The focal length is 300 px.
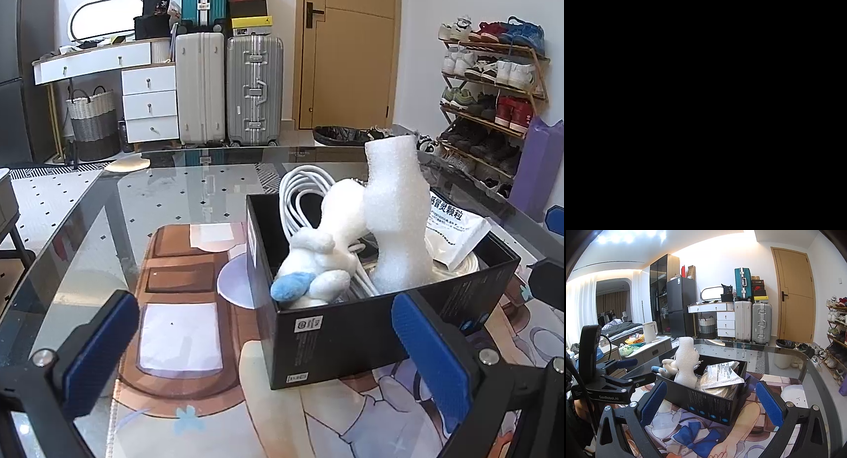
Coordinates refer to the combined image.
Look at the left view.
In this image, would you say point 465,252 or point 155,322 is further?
point 155,322

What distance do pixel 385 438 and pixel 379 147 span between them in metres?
0.167

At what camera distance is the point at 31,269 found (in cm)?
23.3

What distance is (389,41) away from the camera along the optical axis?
2.132m

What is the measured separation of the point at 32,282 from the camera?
0.218 metres

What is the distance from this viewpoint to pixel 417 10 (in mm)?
1797

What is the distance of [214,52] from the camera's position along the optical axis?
1531 millimetres

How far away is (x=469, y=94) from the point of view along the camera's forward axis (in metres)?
1.432

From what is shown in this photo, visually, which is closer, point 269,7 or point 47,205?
point 47,205

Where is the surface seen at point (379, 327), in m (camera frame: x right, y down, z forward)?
(0.053, 0.054, 0.153)

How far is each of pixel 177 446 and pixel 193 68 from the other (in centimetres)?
184.3

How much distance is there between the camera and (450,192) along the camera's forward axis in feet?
1.496

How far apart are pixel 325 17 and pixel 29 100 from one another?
2.282 m

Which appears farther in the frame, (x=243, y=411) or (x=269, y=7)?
(x=269, y=7)

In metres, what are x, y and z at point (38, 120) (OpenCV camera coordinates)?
(-1.682, -0.721, 1.492)

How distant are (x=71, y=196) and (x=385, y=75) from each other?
2552 millimetres

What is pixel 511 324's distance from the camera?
20.6cm
